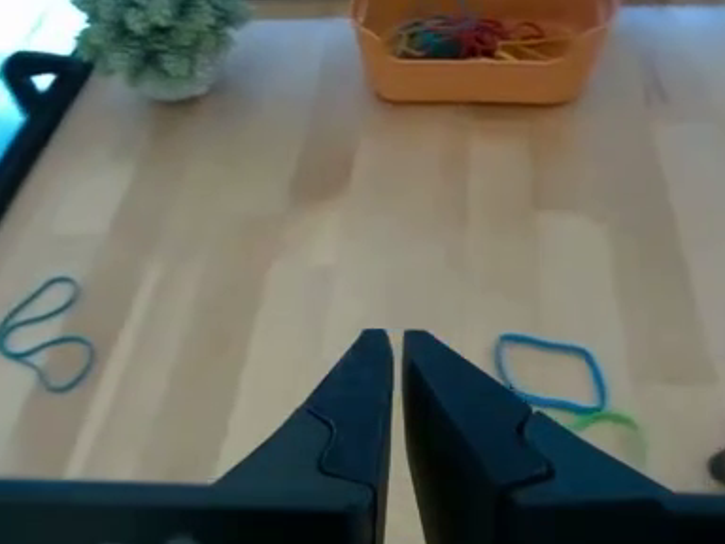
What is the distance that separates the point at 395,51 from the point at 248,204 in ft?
0.71

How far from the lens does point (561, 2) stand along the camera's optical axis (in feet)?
1.82

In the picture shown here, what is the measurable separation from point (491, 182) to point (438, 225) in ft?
0.19

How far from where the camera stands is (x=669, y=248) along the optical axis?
1.392ft

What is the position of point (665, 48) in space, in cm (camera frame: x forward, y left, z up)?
(55.0, -26.6, 19.8)

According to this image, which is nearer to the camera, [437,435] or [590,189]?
[437,435]

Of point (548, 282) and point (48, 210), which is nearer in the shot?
point (548, 282)

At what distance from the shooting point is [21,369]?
15.86 inches

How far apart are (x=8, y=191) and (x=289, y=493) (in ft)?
1.83

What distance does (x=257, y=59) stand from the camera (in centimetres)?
59.1

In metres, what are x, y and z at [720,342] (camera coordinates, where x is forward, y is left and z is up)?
(0.382, -0.213, -0.042)

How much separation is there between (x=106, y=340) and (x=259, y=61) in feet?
1.05

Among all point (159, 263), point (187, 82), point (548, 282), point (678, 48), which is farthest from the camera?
point (678, 48)

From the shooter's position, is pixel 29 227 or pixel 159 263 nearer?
pixel 159 263

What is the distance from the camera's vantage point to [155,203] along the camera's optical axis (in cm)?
48.7

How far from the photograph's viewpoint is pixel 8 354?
1.344 ft

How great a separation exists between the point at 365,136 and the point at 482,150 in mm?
97

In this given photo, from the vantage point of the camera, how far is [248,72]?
580mm

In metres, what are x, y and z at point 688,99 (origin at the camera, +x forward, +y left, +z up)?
(0.510, -0.264, 0.141)

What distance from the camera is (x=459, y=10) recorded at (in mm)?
585

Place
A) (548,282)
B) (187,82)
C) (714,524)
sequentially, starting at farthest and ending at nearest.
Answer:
(187,82)
(548,282)
(714,524)

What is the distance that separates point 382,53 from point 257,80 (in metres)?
0.14

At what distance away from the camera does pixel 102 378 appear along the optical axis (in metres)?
0.40
